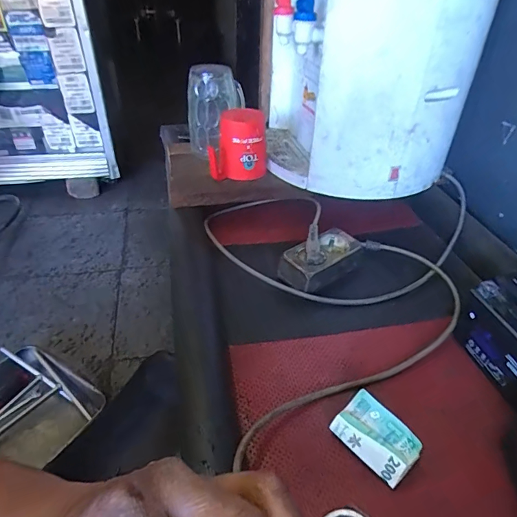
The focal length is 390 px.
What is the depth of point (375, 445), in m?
0.315
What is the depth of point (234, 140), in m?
0.539
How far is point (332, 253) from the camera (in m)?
0.485
